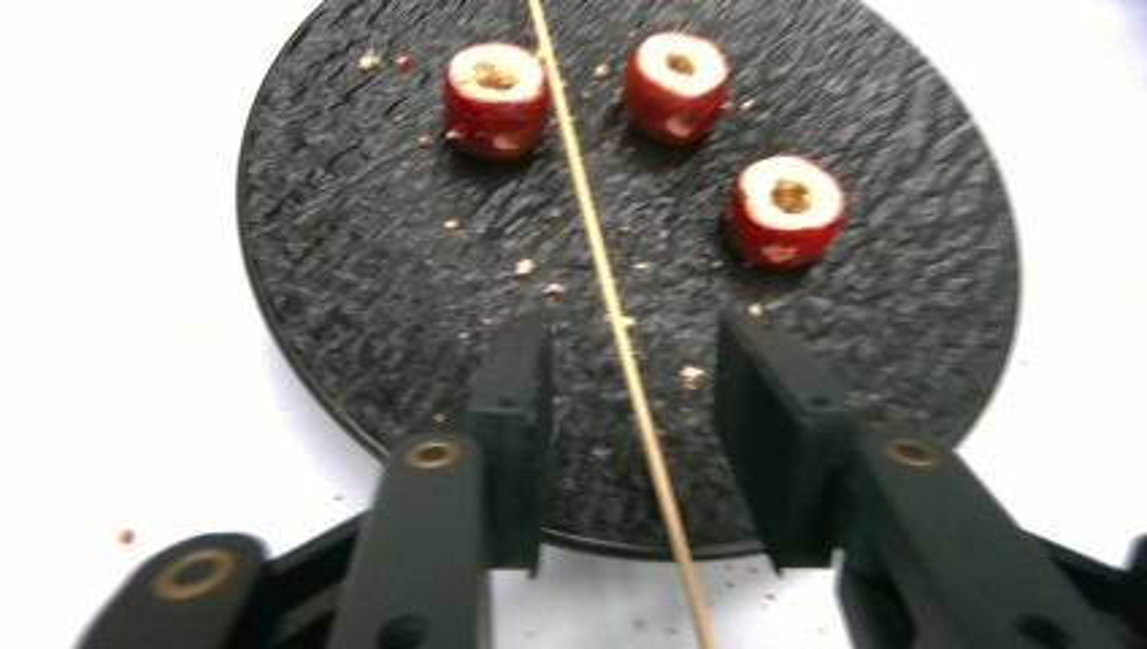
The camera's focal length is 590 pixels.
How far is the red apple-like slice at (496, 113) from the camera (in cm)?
16.0
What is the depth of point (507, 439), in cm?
7.3
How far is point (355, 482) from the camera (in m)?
0.136
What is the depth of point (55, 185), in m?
0.160
